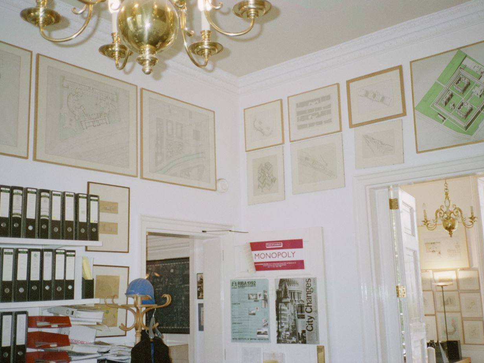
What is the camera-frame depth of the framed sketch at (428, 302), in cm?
870.3
